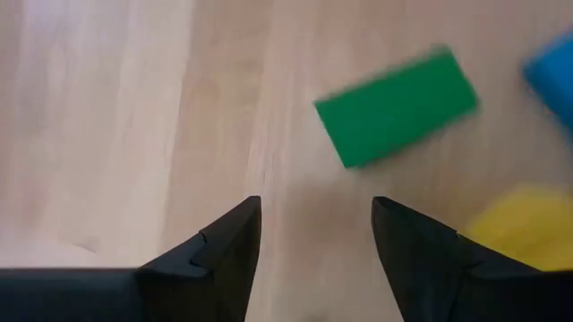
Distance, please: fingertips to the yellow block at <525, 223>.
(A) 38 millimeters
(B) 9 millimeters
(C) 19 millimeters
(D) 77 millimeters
(D) 77 millimeters
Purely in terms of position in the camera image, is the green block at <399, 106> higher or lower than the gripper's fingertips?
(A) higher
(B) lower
(A) higher
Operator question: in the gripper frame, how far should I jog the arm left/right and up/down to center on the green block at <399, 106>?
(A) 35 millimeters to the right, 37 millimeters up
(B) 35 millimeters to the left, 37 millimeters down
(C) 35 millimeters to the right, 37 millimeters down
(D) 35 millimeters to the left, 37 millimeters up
(A) 35 millimeters to the right, 37 millimeters up
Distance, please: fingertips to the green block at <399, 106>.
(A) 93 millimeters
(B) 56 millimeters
(B) 56 millimeters
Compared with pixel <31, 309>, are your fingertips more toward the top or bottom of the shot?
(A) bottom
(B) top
(B) top
